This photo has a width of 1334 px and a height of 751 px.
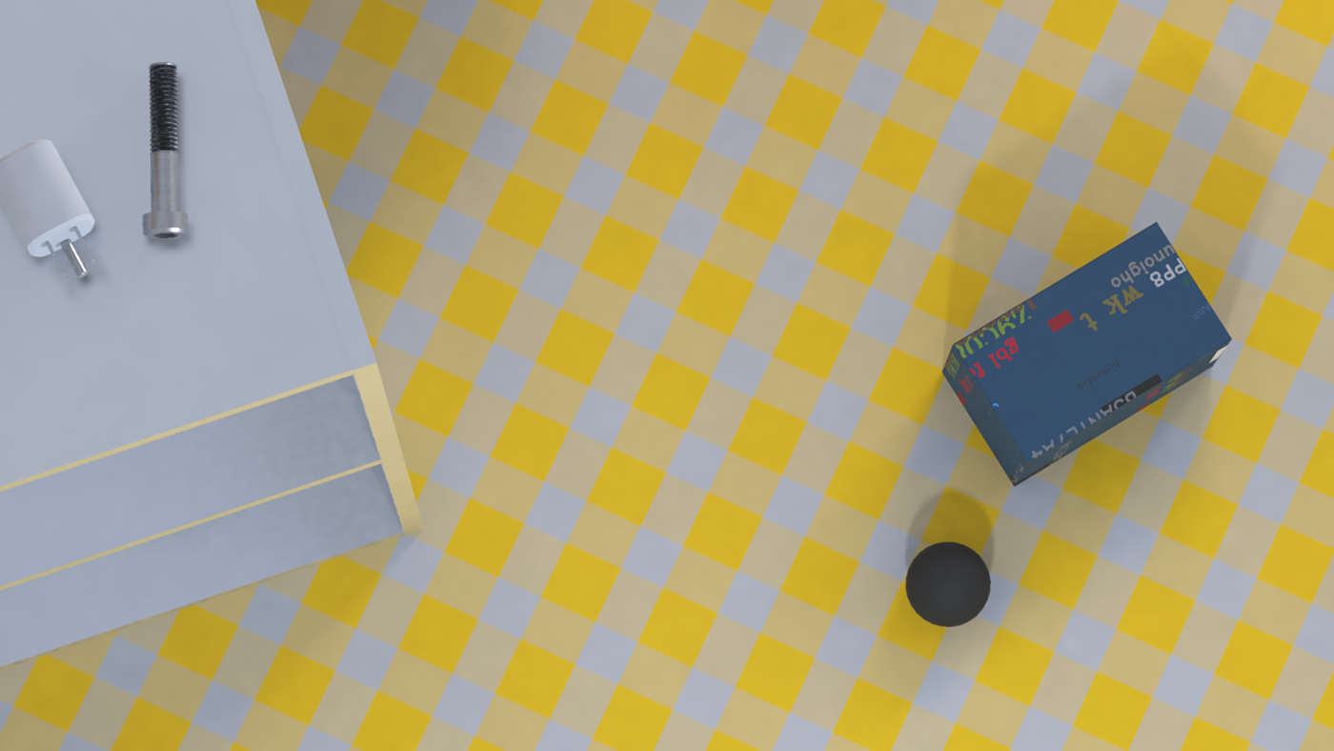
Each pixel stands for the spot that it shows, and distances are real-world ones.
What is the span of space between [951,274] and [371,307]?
298 millimetres

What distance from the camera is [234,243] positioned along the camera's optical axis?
1.815 m

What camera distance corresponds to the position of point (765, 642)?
224.2 cm

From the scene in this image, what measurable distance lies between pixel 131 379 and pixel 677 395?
1.681 feet

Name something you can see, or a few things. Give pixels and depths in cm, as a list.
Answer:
- bolt (164,157): 180.6 cm
- charger (45,203): 178.7 cm

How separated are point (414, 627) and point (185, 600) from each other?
0.382ft

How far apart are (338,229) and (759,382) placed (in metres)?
0.231

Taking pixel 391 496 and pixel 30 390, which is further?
pixel 391 496

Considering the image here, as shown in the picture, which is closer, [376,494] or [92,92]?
[92,92]

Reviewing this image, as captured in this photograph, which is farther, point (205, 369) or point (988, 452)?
point (988, 452)

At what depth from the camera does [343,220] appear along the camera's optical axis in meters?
2.280

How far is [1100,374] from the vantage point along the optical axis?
86.31 inches

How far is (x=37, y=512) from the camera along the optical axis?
6.618ft

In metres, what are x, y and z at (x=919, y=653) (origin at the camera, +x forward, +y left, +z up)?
(2.242, -0.128, -0.140)

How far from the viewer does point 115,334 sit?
180.8 centimetres

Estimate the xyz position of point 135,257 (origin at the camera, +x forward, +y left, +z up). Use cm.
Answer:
(181.4, 21.7, 4.8)

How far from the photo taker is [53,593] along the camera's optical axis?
2.233m

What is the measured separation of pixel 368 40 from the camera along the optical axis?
229.8 cm
